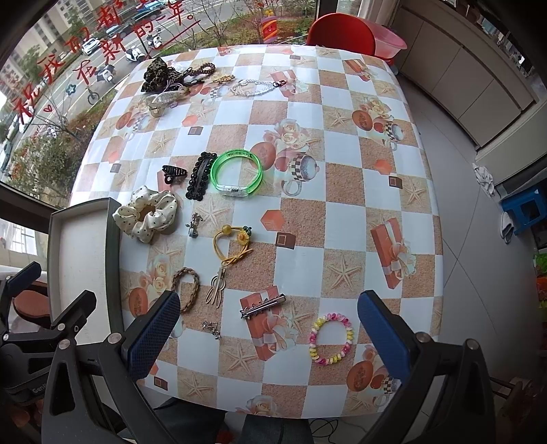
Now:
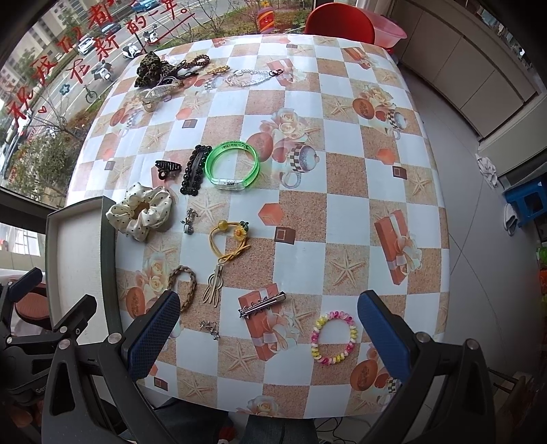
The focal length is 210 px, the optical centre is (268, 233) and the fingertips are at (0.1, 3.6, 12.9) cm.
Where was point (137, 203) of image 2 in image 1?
[144, 205]
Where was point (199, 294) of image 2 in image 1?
[202, 295]
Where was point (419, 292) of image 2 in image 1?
[413, 296]
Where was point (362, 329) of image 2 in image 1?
[359, 330]
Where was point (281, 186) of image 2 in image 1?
[282, 194]
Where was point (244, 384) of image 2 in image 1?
[244, 384]
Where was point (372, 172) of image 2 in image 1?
[369, 182]
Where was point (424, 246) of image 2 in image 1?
[418, 253]
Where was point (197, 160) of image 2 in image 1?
[203, 167]
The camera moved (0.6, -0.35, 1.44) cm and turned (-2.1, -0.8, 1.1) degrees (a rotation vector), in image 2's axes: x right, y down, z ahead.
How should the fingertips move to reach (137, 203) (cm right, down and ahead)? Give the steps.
Match in image 1: (144, 205)
Lens distortion: too large to triangulate
Depth by eye ≈ 26.6 cm
Right of the camera ≈ -19.2 cm
Down from the camera ≈ -4.4 cm
From the fingertips = (right, down, depth) - fingertips = (-19.2, -4.4, 26.6) - (0.1, 3.6, 12.9) = (-19.3, -8.0, 13.7) cm
Would the fingertips close on that exact spot? no
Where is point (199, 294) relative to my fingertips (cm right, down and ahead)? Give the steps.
Match in image 1: (202, 295)
Lens distortion: small
Corrected for the turn = (202, 295) rotated by (2.1, 0.8, -1.1) degrees = (207, 288)
Disparity in x = 207 - 199 = 8 px, too small to triangulate
Depth by eye ≈ 26.1 cm
Right of the camera ≈ -9.1 cm
Down from the camera ≈ 8.1 cm
From the fingertips = (right, down, depth) - fingertips = (-9.1, 8.1, 26.1) - (0.1, 3.6, 12.9) = (-9.2, 4.5, 13.2) cm
Would the fingertips close on that exact spot? no
